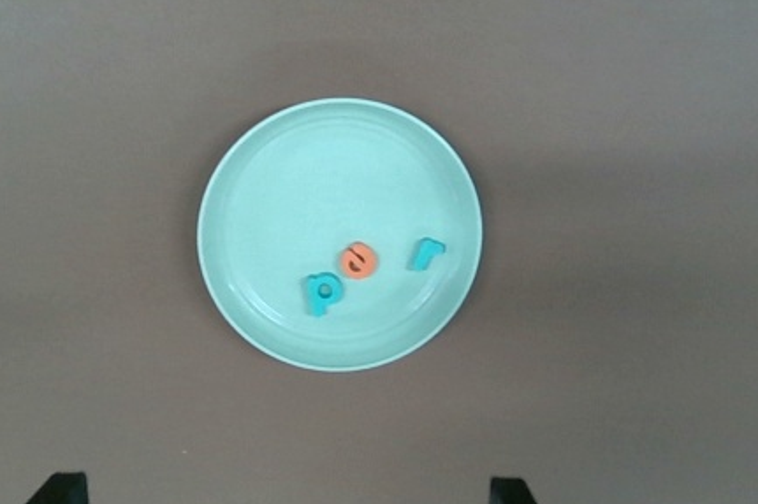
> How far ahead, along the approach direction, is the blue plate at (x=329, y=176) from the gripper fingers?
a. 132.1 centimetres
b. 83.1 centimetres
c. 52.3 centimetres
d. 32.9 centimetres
d. 32.9 centimetres
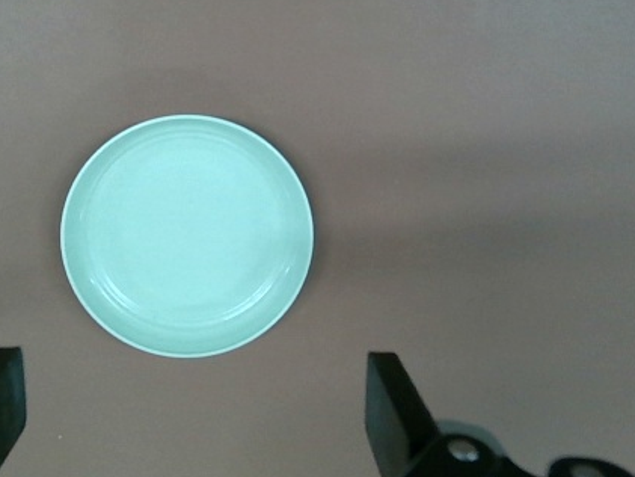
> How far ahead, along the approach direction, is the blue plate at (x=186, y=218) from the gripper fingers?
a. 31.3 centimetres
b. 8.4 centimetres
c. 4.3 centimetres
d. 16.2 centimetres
a. 31.3 centimetres
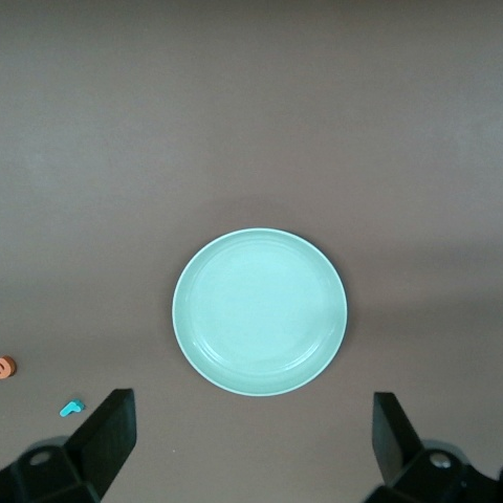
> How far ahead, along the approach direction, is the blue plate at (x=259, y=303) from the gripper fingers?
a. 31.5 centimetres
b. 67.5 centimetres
a. 31.5 centimetres
